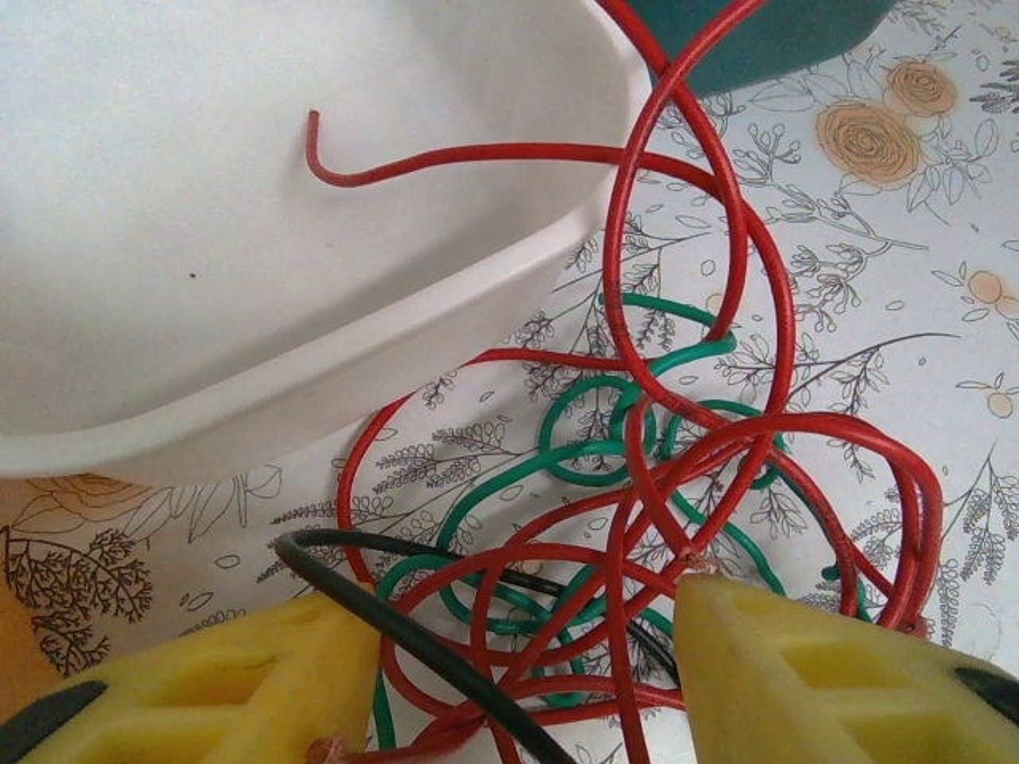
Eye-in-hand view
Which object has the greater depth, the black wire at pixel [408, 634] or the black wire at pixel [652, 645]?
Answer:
black wire at pixel [652, 645]
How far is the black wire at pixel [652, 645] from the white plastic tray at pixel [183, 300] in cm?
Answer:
15.1
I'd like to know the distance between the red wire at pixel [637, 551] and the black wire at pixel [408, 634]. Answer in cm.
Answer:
9.7
